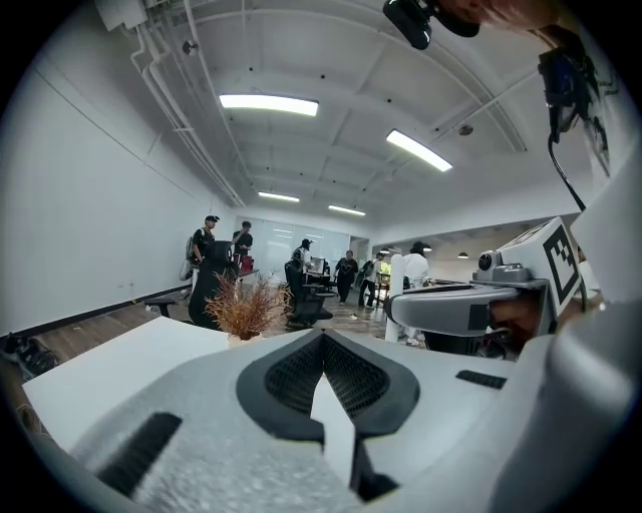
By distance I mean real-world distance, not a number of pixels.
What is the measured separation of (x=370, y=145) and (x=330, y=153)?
3.295 ft

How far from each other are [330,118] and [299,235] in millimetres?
3782

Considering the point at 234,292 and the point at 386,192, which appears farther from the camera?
the point at 386,192

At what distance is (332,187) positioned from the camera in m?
4.739

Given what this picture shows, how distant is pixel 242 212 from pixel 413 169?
5678 mm

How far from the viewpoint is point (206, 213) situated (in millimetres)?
3374

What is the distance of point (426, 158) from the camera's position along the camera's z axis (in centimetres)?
174.6

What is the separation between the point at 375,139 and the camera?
2.642 metres

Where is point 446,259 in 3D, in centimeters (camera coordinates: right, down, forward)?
(496.6, 13.2, 499.7)

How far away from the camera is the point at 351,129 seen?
2.508m

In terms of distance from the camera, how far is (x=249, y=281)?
450.6cm

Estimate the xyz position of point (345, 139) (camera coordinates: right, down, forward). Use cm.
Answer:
(52.6, -253.3, 280.6)

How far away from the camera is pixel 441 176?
3.104 metres

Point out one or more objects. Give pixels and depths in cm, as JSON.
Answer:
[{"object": "dried plant", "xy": [247, 309], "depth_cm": 35.9}]

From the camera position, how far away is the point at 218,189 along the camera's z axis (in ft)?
12.191

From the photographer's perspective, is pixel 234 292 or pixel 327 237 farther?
pixel 327 237

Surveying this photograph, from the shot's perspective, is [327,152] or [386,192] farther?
[386,192]

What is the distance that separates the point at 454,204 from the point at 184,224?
6.301 metres
